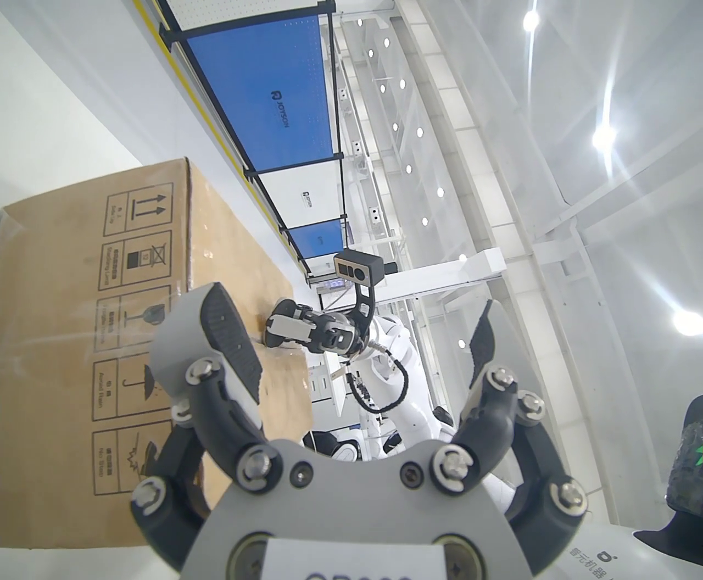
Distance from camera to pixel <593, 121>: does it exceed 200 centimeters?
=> yep
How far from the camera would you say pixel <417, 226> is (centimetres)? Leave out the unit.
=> 895
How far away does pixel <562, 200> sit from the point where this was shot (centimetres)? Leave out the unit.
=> 531
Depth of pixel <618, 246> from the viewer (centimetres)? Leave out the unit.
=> 410
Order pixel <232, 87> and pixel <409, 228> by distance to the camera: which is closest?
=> pixel <232, 87>
